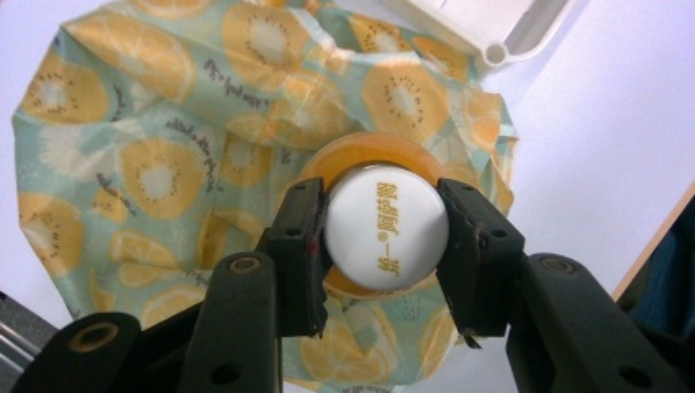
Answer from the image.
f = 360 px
Relative to the camera, the white cap located at x=389, y=226 sits at a depth of 0.093 metres.
Of point x=64, y=82 and point x=341, y=223, the one farther from the camera is point x=64, y=82.
Seen from the camera, point x=543, y=370 lies at a depth of 0.062 metres.
The distance of point x=25, y=272 from the white cap located at x=389, y=226 is about 0.316 metres.
Relative to the camera, point x=249, y=162 is deeper than point x=472, y=257 by 0.164 metres.
Straight-line distance, point x=249, y=162 to point x=472, y=257: 0.192 metres.
In camera coordinates, point x=351, y=220 has a depth of 0.093 metres.
Point x=543, y=370 lies at a distance from point x=351, y=220 of about 0.052 metres.
